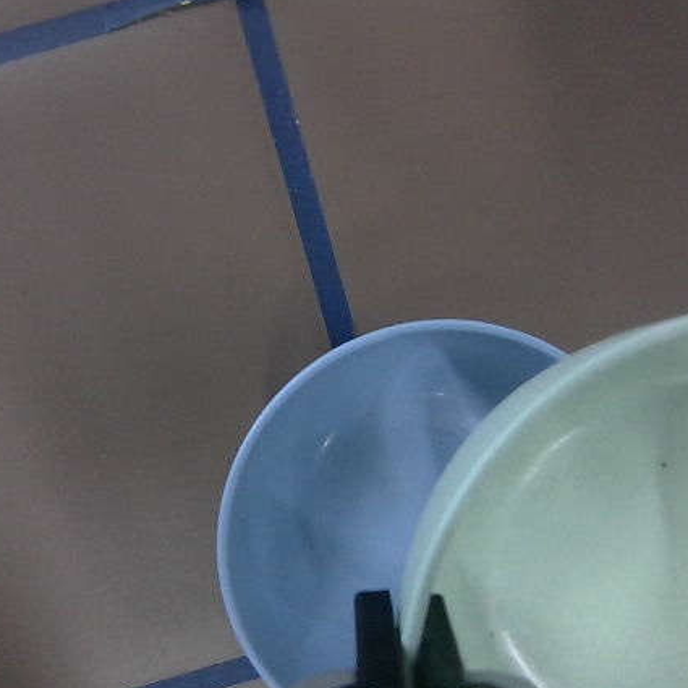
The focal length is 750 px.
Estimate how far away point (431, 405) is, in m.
0.274
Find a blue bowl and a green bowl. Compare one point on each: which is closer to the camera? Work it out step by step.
Blue bowl: pixel (326, 515), depth ≈ 27.6 cm
Green bowl: pixel (664, 515), depth ≈ 19.2 cm
Compare the depths: 19.2 < 27.6
Closer: green bowl
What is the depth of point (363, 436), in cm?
27.4
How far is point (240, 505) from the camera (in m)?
0.226
